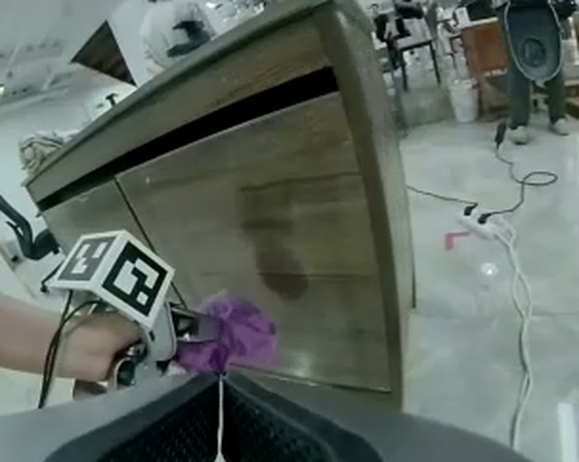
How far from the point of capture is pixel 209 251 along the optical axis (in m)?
0.418

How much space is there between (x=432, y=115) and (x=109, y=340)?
3037 mm

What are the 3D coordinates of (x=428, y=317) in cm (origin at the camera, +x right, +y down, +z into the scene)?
(40.2, 24.2, 80.2)

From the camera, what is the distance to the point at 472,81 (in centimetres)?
210.4

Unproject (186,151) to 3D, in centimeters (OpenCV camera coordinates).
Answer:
(-12.5, -10.0, 33.6)

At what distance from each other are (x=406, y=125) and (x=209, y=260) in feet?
9.225

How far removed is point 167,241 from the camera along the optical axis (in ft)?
1.455

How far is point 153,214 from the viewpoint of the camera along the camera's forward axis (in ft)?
1.379

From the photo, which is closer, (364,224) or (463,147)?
(364,224)

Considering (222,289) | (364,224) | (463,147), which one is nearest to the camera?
(364,224)

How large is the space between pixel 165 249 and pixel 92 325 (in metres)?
0.264

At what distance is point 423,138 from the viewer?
2.228 meters

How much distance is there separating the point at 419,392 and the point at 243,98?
0.703m

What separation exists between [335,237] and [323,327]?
6.20 inches

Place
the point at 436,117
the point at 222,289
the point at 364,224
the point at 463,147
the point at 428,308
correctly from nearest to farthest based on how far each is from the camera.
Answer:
the point at 364,224
the point at 222,289
the point at 428,308
the point at 463,147
the point at 436,117

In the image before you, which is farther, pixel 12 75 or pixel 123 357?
pixel 12 75

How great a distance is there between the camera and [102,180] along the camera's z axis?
424mm

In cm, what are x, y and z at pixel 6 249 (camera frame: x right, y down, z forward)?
(-434.2, 29.7, 315.4)

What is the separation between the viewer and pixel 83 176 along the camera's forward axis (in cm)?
42.9

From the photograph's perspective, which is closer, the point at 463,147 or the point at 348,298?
the point at 348,298

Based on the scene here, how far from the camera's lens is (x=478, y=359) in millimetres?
640

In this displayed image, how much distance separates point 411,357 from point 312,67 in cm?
71.7

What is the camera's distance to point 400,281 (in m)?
0.368
